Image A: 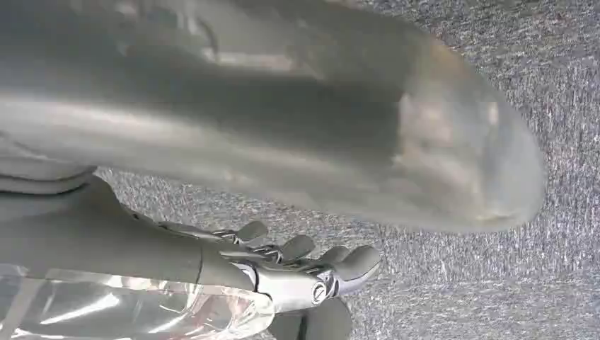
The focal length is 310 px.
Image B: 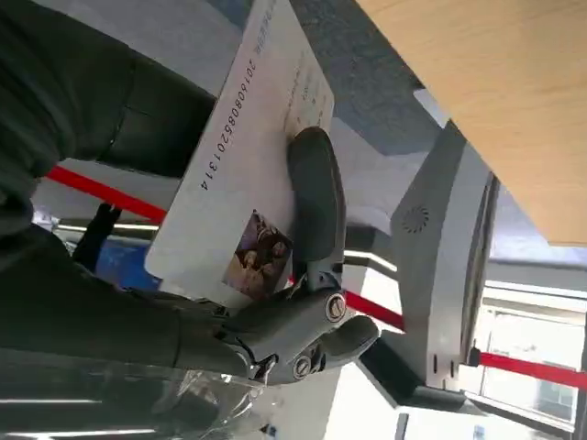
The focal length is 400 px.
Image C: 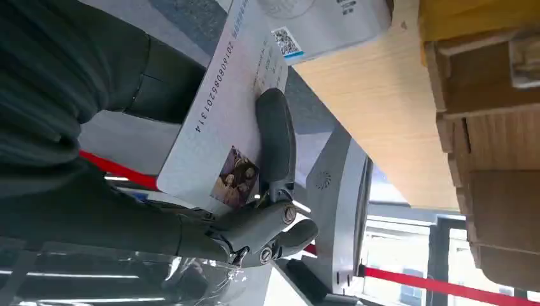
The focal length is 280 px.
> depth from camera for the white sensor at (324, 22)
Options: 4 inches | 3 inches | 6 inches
6 inches
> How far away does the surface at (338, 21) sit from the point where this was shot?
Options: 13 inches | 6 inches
6 inches
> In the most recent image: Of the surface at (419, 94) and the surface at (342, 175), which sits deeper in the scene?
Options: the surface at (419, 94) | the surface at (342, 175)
the surface at (342, 175)
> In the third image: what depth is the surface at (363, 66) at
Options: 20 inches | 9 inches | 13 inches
9 inches
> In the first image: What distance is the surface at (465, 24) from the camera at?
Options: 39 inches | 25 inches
25 inches
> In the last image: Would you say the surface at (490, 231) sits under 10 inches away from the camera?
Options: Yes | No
Yes
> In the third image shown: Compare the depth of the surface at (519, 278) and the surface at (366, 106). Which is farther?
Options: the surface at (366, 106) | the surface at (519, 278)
the surface at (366, 106)
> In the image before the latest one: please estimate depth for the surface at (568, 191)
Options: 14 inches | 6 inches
14 inches
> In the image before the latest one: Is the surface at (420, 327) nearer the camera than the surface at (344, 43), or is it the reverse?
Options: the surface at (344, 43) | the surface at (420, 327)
the surface at (420, 327)
